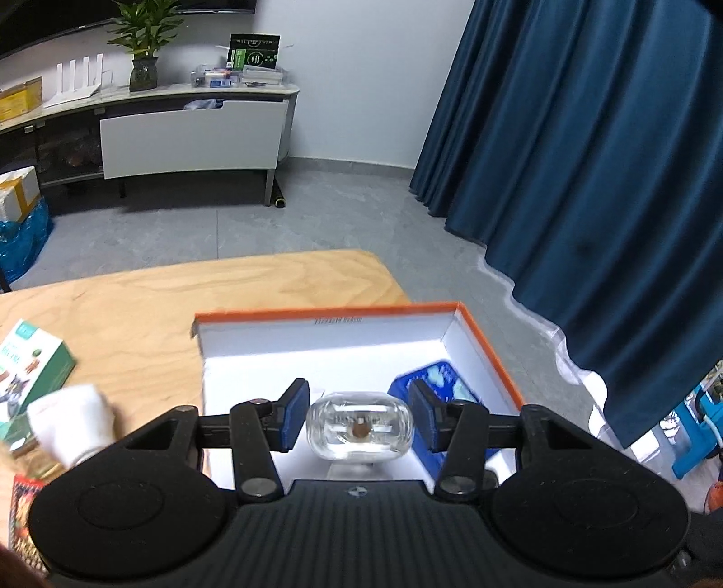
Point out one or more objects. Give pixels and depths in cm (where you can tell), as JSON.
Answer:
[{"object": "tabletop", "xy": [135, 311], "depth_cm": 26.4}, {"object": "clear glass bottle", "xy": [359, 427]}]

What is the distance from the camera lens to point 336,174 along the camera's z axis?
1.56 m

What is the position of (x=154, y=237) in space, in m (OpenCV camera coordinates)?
(-0.660, -0.230, 0.923)

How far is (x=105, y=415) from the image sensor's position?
16.1cm

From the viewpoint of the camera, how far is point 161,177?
1.19 meters

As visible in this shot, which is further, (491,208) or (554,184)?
(491,208)

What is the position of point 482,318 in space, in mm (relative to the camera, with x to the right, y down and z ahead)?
(385, 29, 1014)

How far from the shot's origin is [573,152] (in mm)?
842

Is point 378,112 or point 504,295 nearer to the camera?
point 504,295

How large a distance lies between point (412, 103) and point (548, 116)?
696 millimetres

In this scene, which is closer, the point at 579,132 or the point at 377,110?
the point at 579,132

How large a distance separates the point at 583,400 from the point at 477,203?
0.86m

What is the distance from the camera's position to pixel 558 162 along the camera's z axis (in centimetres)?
90.8

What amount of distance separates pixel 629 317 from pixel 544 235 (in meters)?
0.41

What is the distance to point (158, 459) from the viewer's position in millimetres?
61

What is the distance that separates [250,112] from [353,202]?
621 mm

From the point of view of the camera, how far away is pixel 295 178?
1.43 metres

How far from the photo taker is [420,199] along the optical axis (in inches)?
61.48
